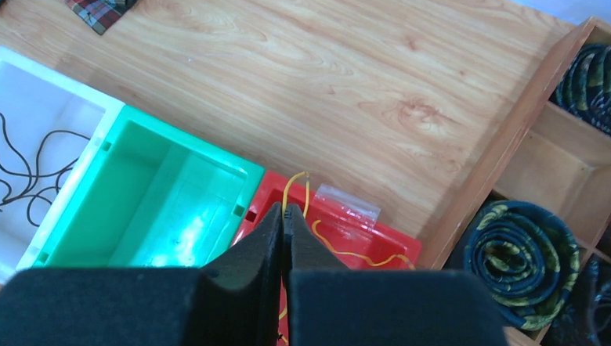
From the camera's point of view, which is nearer: the spot at pixel (76, 291) or the spot at pixel (438, 166)?
=> spot at pixel (76, 291)
Please report the distance between the lens and the spot at pixel (241, 254). Measure in m. No need to be exact. Digits only.
=> 0.09
So how far away from us is the spot at pixel (609, 319) in this picture? Measure in m. No need to be exact. Digits only.
=> 0.24
